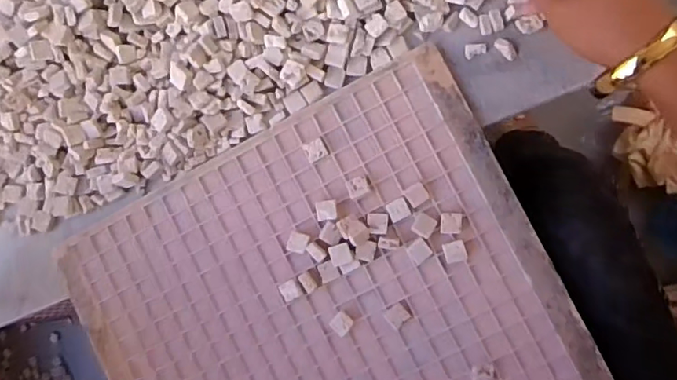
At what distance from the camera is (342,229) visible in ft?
1.404

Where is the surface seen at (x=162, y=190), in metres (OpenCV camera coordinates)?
(-0.144, 0.000, 0.470)

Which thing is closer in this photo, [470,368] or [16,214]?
[470,368]

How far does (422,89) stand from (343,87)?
6.0 centimetres

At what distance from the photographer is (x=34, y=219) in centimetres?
48.2

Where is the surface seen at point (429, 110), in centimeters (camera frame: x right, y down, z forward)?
(6.8, -6.0, 42.9)

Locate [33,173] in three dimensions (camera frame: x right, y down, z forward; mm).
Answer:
(-256, -14, 483)

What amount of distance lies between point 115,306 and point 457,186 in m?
0.289

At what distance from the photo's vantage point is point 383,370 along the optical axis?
1.411 feet

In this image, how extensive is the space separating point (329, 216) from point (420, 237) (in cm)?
7.0

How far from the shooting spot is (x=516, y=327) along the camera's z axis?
16.37 inches

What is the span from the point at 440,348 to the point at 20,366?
85.6 centimetres

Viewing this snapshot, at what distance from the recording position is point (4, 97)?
47.7cm

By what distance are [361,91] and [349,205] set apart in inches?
3.45

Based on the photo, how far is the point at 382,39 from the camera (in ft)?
1.429

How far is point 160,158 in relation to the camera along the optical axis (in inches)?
18.30

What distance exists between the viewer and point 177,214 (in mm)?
464

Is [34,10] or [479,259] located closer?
[479,259]

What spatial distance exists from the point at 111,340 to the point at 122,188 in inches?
4.84

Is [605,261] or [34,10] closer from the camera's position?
[605,261]

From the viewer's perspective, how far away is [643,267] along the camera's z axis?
1.423 feet
